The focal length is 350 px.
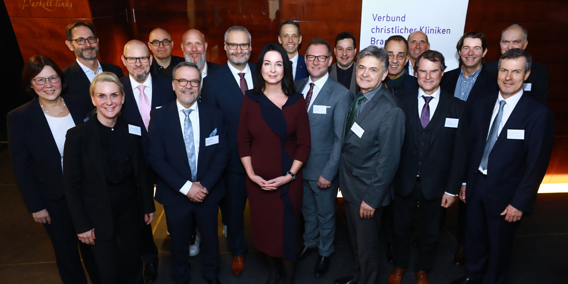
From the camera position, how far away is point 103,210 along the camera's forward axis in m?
2.42

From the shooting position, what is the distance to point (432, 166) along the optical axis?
2.71 m

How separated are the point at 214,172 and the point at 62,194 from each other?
3.75 feet

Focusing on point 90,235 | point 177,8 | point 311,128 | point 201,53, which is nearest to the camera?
point 90,235

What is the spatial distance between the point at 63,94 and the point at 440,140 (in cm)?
297

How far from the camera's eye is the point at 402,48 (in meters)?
3.47

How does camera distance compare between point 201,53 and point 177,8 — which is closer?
point 201,53

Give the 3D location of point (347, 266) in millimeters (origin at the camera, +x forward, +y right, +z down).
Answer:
(3311, 611, 1196)

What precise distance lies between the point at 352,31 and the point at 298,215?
2.61 m

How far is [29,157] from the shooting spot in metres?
2.56

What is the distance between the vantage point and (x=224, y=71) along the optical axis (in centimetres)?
314

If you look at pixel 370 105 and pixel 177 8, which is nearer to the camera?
pixel 370 105

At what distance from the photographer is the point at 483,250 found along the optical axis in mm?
2863

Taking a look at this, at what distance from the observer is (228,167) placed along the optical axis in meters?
3.13

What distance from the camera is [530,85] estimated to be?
349cm

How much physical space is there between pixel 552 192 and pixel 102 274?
5.64 meters

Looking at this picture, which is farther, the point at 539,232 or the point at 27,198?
the point at 539,232

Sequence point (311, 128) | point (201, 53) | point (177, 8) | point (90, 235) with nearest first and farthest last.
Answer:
point (90, 235), point (311, 128), point (201, 53), point (177, 8)

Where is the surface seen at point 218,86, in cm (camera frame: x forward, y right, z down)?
(310, -59, -50)

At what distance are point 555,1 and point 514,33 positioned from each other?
1.41 meters

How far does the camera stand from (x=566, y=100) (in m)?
4.72

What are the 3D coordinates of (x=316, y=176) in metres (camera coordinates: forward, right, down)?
(3.00, 0.28, 0.30)

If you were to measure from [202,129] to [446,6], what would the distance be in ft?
11.2
